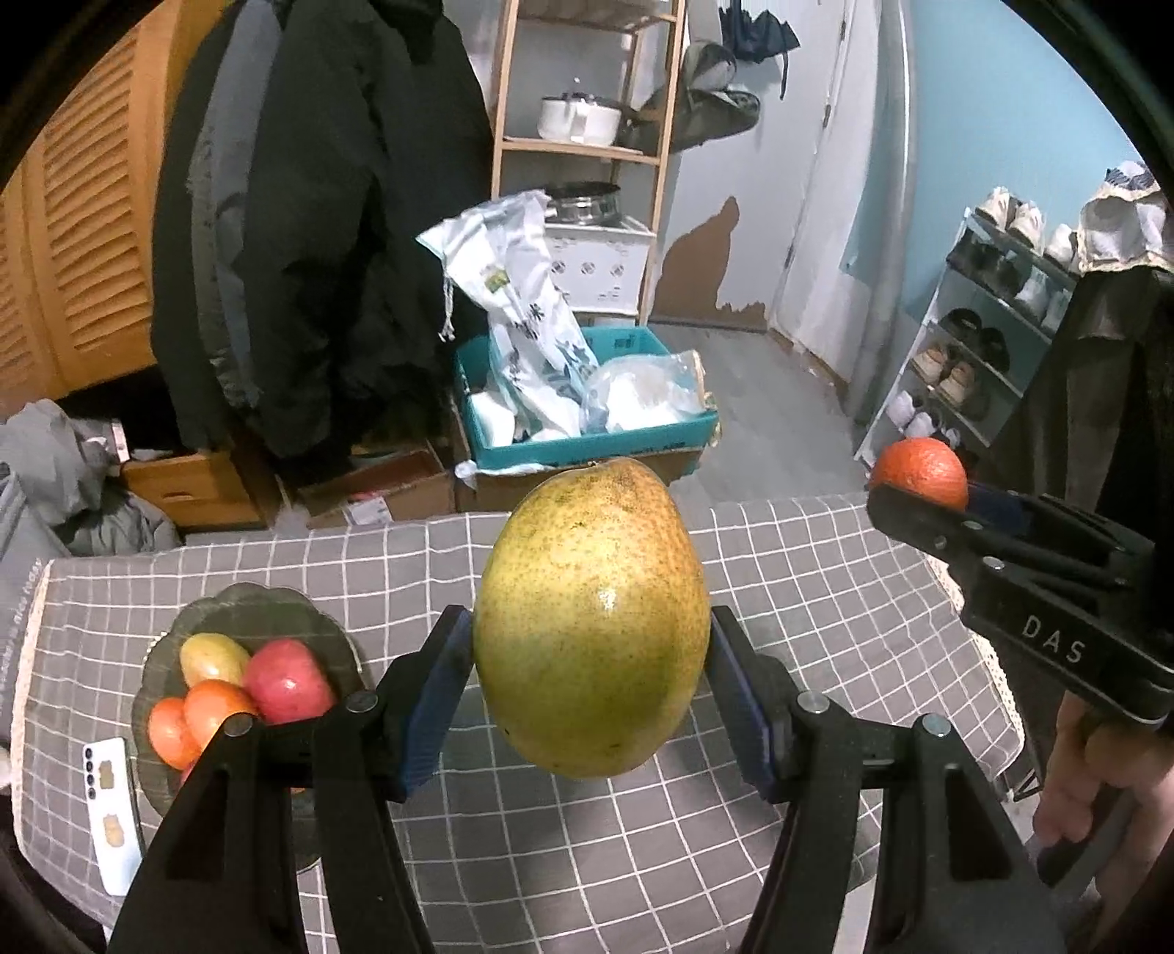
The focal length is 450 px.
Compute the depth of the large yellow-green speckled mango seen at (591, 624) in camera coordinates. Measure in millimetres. around 85 mm
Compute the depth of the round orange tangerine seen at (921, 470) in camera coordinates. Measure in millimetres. around 132 mm
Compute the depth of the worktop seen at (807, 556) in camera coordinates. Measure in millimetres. around 453 mm
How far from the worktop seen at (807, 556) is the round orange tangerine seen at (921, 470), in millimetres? around 352 mm
